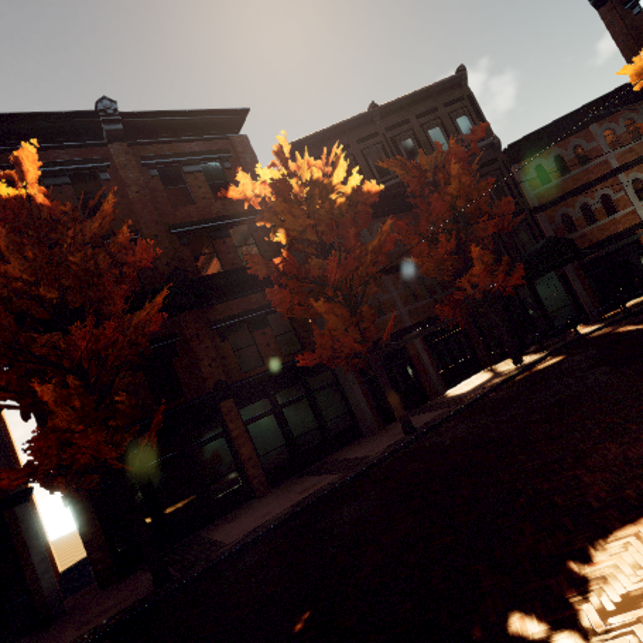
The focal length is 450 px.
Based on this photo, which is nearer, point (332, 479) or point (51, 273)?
point (51, 273)

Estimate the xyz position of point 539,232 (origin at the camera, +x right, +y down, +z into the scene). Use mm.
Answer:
(10978, -4486, 22524)

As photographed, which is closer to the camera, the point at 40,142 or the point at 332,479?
the point at 332,479

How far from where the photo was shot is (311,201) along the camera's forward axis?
1382 centimetres

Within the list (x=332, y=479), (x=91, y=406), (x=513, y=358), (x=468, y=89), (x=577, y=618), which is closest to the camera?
(x=577, y=618)

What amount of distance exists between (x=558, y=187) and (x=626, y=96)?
521 cm

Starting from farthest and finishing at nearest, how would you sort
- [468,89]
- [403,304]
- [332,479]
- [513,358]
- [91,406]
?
[468,89] > [403,304] > [513,358] > [332,479] > [91,406]

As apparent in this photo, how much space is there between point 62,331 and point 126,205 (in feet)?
24.2

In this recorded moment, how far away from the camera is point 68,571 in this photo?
2004 cm

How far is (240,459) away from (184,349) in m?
4.33

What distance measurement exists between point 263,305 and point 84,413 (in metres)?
8.76

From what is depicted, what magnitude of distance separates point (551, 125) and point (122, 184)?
20.2 metres

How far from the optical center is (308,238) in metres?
14.7

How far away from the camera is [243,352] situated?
17.2 metres

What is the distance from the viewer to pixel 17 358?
11.0m

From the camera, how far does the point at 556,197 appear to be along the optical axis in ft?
73.6

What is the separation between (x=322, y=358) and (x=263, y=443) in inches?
166

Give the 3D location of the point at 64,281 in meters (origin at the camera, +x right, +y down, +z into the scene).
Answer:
(-5.73, -0.88, 10.24)

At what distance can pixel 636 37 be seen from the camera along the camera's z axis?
21955 mm

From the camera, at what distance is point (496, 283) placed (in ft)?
58.3

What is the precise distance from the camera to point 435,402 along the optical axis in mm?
18794

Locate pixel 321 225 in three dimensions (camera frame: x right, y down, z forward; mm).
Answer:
(16, -2985, 14057)

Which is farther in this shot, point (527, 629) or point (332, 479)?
point (332, 479)
